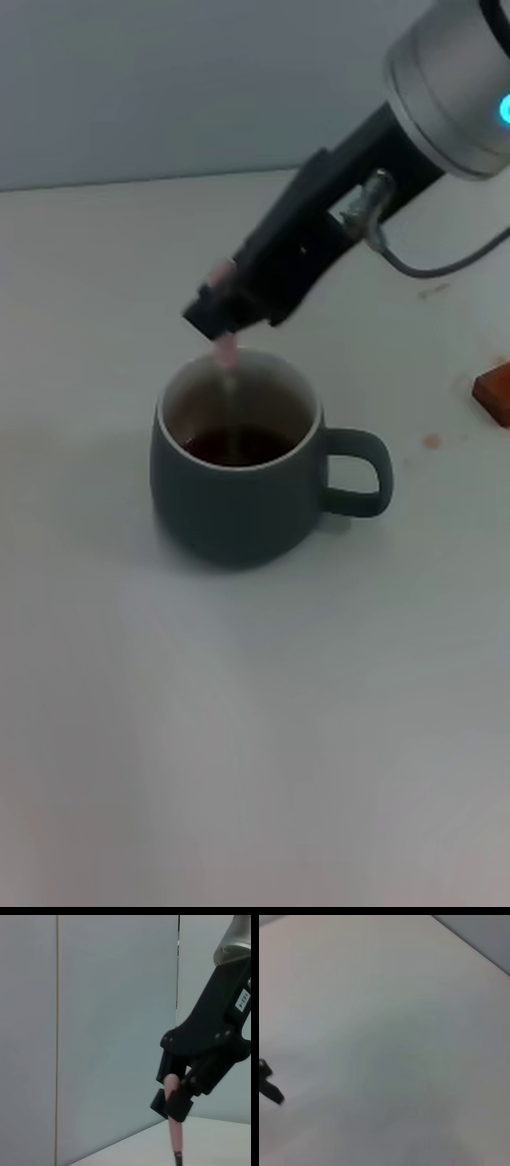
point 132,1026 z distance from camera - 83.9 cm
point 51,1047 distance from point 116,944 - 24.3 cm
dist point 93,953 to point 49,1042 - 17.6 cm
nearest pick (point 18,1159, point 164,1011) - point 18,1159
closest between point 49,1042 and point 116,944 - point 49,1042
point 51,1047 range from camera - 63.9 cm
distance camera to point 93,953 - 71.7 cm
